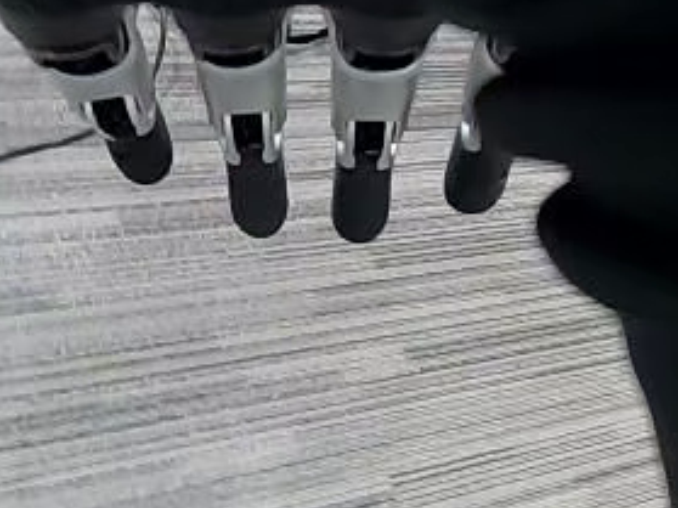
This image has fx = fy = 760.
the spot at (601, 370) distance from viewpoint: 80.4 cm
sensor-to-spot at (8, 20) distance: 10.4 cm
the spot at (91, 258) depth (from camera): 65.9 cm
